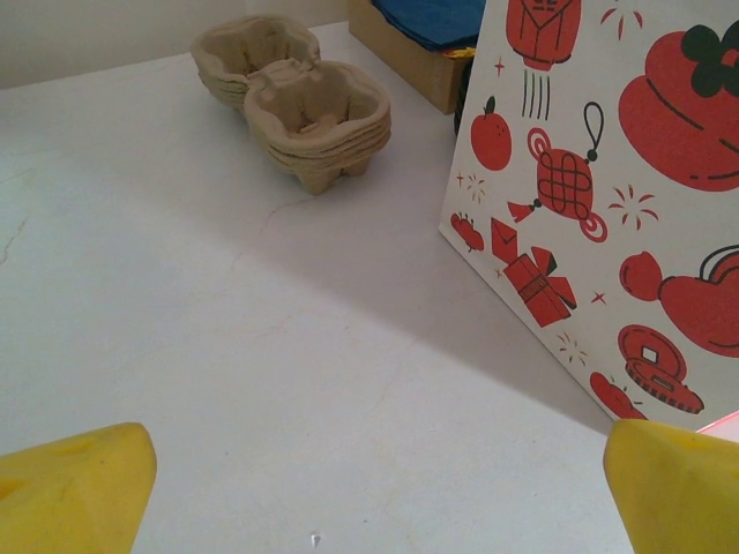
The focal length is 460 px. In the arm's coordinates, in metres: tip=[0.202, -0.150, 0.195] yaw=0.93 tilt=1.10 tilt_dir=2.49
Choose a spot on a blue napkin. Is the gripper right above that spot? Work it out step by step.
Blue napkin: at (440, 23)
Going straight down, the gripper lands at: (370, 551)
Error right in the image ≈ 0.066 m
Error up in the image ≈ 0.427 m
Image right, in the arm's axes = (cos(yaw), sin(yaw)) = (cos(0.93), sin(0.93)) = (0.598, 0.802)
Image up, in the arm's axes = (-sin(yaw), cos(yaw)) = (-0.802, 0.598)
Move = error right · image right + error up · image up = 0.066 · (0.598, 0.802) + 0.427 · (-0.802, 0.598) = (-0.303, 0.308) m
Goal = tip + move = (0.202, -0.150) + (-0.303, 0.308) = (-0.101, 0.158) m
Distance to move = √((-0.303)² + 0.308²) = 0.432 m
Lined up (within 0.02 m)? 0.432 ≥ 0.02, so no
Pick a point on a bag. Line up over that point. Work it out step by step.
Bag: at (591, 202)
Going straight down, the gripper lands at: (370, 551)
Error right in the image ≈ 0.106 m
Error up in the image ≈ 0.131 m
Image right, in the arm's axes = (cos(yaw), sin(yaw)) = (cos(0.93), sin(0.93)) = (0.598, 0.802)
Image up, in the arm's axes = (-sin(yaw), cos(yaw)) = (-0.802, 0.598)
Move = error right · image right + error up · image up = 0.106 · (0.598, 0.802) + 0.131 · (-0.802, 0.598) = (-0.042, 0.163) m
Goal = tip + move = (0.202, -0.150) + (-0.042, 0.163) = (0.160, 0.013) m
Distance to move = √((-0.042)² + 0.163²) = 0.168 m
Lined up before moving (within 0.02 m)? 0.168 ≥ 0.02, so no
